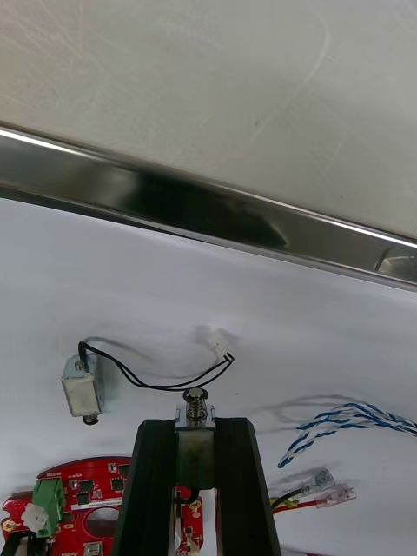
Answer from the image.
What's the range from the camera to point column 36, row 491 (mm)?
144
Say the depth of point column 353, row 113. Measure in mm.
101
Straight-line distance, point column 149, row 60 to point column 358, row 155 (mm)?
68
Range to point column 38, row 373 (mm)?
126
